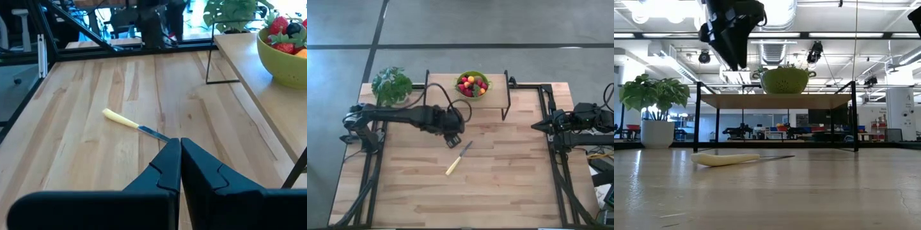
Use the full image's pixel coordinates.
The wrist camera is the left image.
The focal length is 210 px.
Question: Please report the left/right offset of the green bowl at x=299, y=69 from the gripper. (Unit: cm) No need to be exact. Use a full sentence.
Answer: For the fingers to line up with the green bowl at x=299, y=69, the hand should shift 18 centimeters right.

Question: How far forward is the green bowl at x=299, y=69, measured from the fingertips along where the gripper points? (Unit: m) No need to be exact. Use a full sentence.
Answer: The approach depth from the fingertips to the green bowl at x=299, y=69 is about 0.19 meters.

